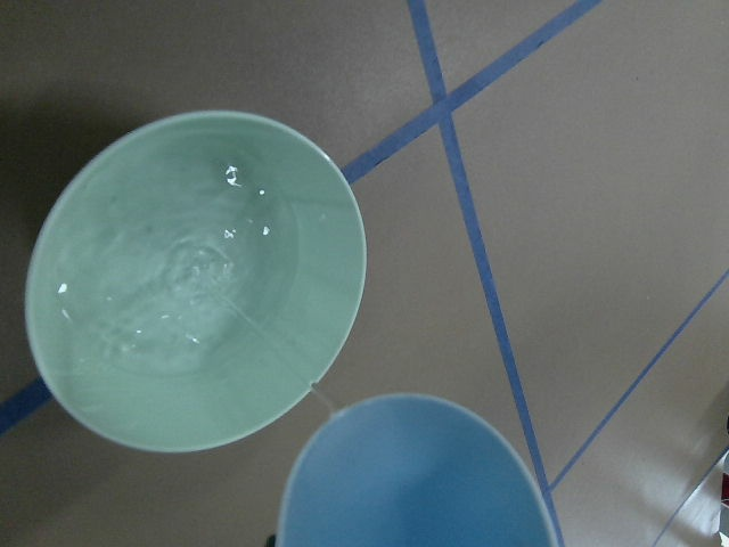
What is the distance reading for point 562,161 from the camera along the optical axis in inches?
13.97

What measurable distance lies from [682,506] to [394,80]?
833 mm

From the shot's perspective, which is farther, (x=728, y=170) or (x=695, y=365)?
(x=695, y=365)

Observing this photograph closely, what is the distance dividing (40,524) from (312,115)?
0.204 metres

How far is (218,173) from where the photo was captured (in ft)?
0.683

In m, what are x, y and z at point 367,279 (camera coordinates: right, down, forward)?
(0.001, 0.004, 0.281)

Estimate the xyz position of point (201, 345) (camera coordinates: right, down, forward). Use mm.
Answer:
(-70, 32, 225)

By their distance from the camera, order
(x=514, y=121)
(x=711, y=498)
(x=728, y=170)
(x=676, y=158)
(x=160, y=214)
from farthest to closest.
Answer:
(x=711, y=498), (x=728, y=170), (x=676, y=158), (x=514, y=121), (x=160, y=214)

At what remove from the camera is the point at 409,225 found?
288 millimetres

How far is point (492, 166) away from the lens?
1.030ft

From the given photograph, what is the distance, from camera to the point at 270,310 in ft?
0.781

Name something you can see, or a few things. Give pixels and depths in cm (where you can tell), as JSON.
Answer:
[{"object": "bowl", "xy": [332, 331], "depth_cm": 22.6}, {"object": "water", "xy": [183, 279]}]

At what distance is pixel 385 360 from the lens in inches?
12.07

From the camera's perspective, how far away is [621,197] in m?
0.416

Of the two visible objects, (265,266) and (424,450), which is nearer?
(424,450)

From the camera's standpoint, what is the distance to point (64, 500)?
21.4 centimetres

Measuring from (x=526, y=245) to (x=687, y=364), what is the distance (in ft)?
1.302

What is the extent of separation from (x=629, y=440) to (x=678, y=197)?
0.894ft
